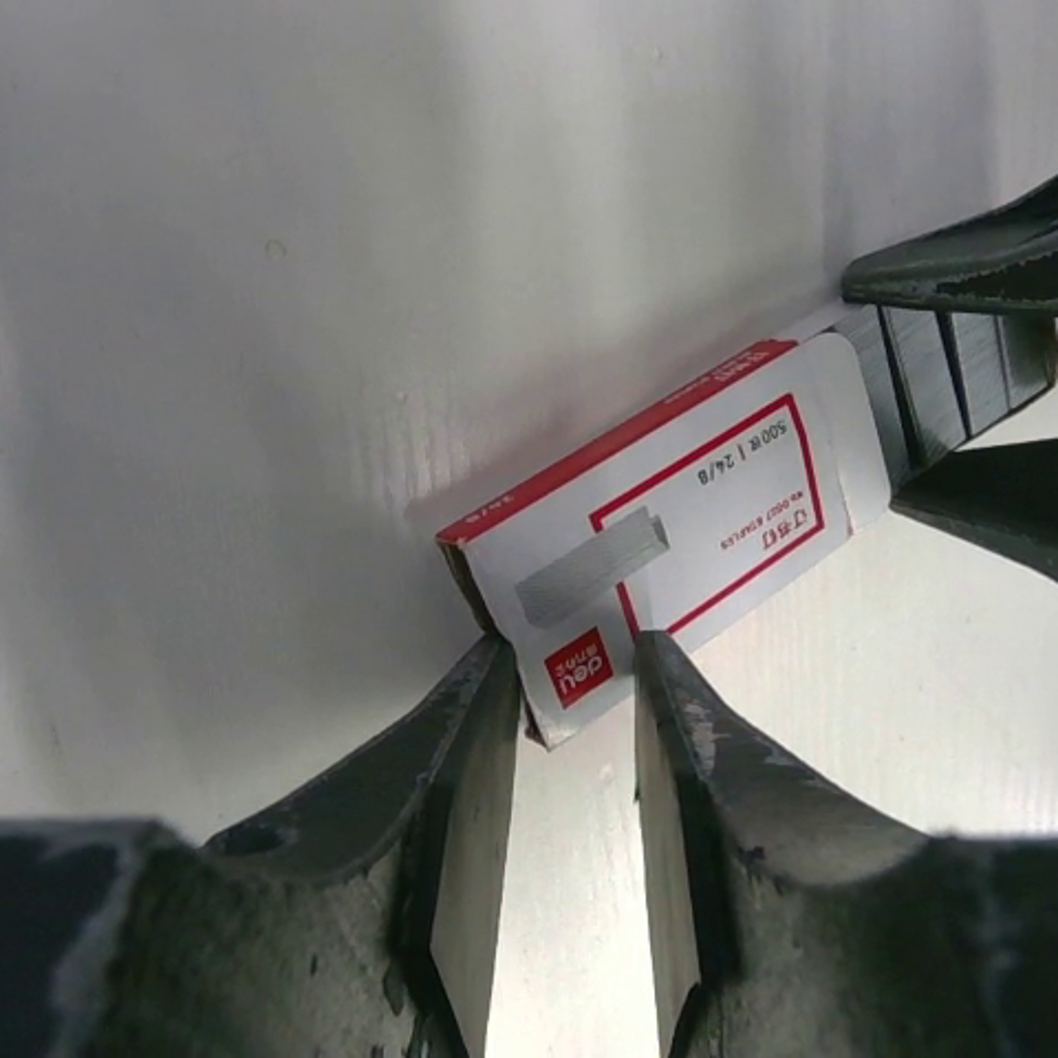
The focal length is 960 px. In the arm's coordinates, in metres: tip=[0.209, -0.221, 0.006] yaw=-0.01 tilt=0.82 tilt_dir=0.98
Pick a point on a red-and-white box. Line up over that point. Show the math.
Red-and-white box: pixel (660, 530)
Spot straight below the gripper: (568, 651)
Error right in the picture ≈ 0.013 m
Error up in the picture ≈ 0.019 m
Picture right, in the arm's axes = (cos(yaw), sin(yaw)) = (cos(-0.01), sin(-0.01)) = (1.000, -0.010)
Picture up, in the arm's axes = (-sin(yaw), cos(yaw)) = (0.010, 1.000)
Move = error right × picture right + error up × picture up = 0.013 × (1.000, -0.010) + 0.019 × (0.010, 1.000) = (0.013, 0.019) m
Goal = tip + move = (0.209, -0.221) + (0.013, 0.019) = (0.222, -0.202) m
Length of the move = √(0.013² + 0.019²) = 0.023 m
Lined up before the move (within 0.02 m)? 0.023 ≥ 0.02, so no
